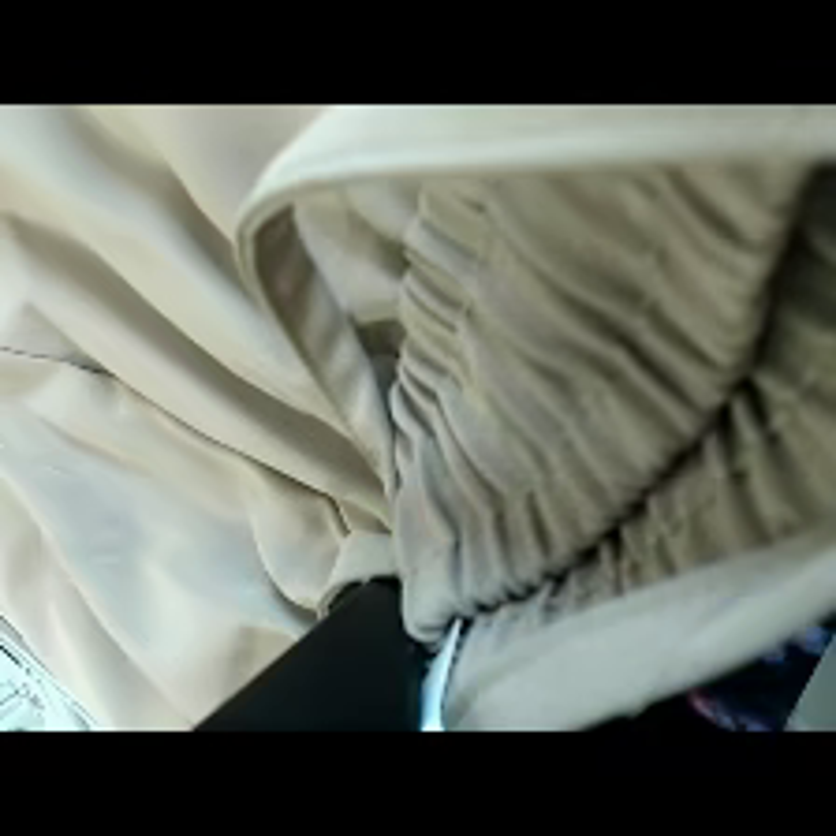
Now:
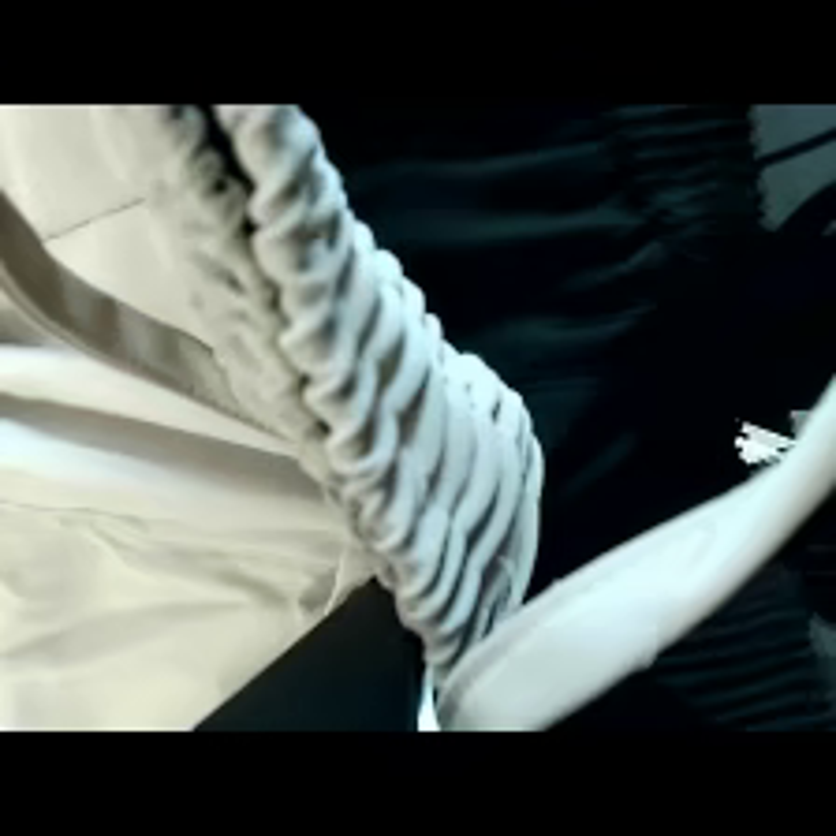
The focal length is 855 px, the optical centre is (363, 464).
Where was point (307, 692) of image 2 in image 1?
on the gripper
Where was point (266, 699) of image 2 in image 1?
on the gripper
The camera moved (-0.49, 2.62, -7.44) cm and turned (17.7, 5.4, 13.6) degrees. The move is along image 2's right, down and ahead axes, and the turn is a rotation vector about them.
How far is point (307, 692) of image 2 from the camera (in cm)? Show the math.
Same point in image 1: it moves with the camera, so can't triangulate
Depth by eye ≈ 10.5 cm
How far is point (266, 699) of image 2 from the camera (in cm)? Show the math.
Same point in image 1: it moves with the camera, so can't triangulate
Depth by eye ≈ 10.3 cm
